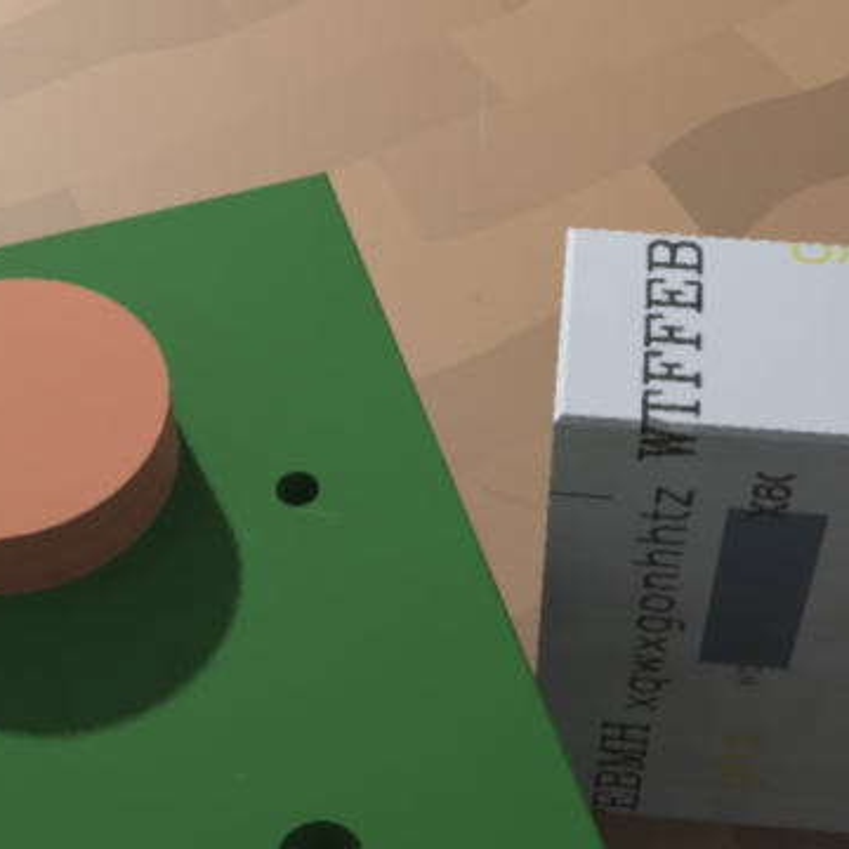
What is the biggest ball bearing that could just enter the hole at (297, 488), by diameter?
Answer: 0.2 inches
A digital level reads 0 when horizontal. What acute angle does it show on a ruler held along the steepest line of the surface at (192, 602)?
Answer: 0°
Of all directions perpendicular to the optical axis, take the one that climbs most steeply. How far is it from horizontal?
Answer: 38°
